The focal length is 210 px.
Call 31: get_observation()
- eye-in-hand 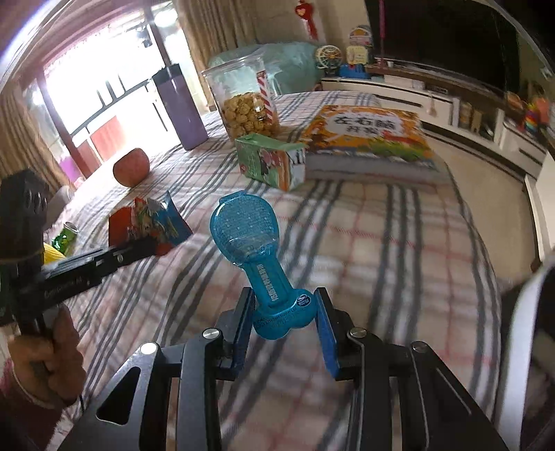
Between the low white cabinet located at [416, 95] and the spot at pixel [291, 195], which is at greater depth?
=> the low white cabinet located at [416, 95]
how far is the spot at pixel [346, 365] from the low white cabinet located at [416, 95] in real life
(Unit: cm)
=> 167.7 cm
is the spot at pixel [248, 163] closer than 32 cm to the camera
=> yes
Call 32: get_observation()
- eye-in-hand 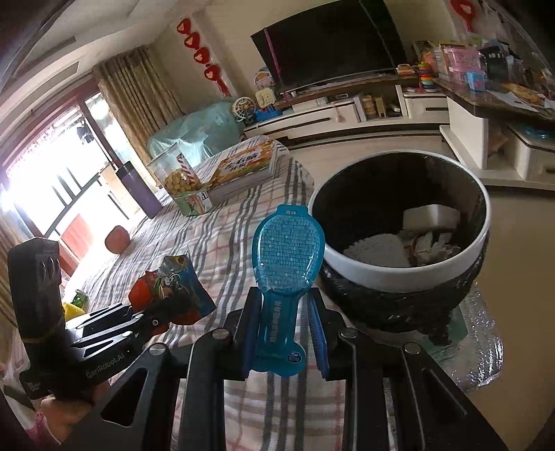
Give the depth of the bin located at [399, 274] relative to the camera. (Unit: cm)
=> 13.3 cm
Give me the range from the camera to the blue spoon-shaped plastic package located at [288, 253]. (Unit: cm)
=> 12.5 cm
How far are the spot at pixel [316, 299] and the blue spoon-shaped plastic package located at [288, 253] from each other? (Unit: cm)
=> 3.3 cm
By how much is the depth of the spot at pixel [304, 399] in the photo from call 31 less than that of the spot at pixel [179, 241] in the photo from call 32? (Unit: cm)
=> 26.7 cm
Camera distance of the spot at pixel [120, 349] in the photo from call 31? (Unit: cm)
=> 14.3 cm
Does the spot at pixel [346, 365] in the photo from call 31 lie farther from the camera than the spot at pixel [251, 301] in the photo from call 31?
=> no
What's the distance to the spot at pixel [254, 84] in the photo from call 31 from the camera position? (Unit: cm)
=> 25.9 cm
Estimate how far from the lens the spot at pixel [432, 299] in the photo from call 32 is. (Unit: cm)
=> 13.2 cm
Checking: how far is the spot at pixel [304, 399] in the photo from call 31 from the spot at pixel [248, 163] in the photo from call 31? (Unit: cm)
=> 23.6 cm
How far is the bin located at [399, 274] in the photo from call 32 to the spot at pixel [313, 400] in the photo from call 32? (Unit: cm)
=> 10.7 cm
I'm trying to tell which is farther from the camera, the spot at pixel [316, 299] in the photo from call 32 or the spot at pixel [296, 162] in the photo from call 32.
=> the spot at pixel [296, 162] in the photo from call 32
